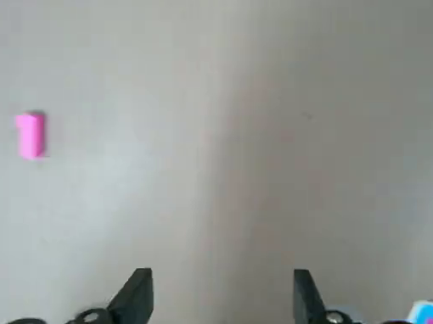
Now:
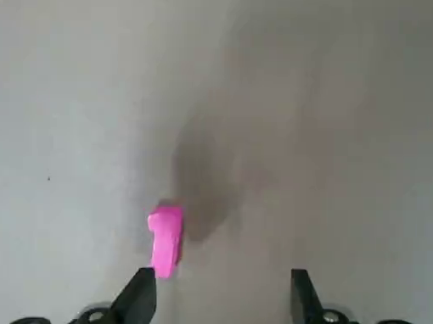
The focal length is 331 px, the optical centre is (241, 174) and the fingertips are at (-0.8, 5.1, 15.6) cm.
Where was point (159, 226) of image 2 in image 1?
[24, 123]
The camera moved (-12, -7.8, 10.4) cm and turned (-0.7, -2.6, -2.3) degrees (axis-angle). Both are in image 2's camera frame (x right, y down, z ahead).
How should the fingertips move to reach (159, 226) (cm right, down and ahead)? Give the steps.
In image 1: (24, 123)
Lens distortion: small
With the camera's turn undone = (24, 123) rotated by (0.7, 2.6, 2.3) degrees = (47, 112)
Parallax in y = 112 - 226 = -114 px
Pixels from centre = 112 - 174 = -62 px
Depth = (focal length × move down - pixels from centre × move ahead) / parallax = (331 × (-7.8) - (-62) × 10.4) / (-114) = (-2581.8 - (-644.8)) / (-114) = -1937 / (-114) = 17.0 cm
Right of the camera = (x - centre x) × depth / focal length = (159 - 241) × 17.0 / 331 = -4.2 cm
Down from the camera = (y - centre y) × depth / focal length = (226 - 174) × 17.0 / 331 = 2.7 cm
Offset = (right, down, depth) - fingertips = (-4.2, 2.7, 17.0) - (-0.8, 5.1, 15.6) = (-3.4, -2.4, 1.4) cm
Between the fingers? no
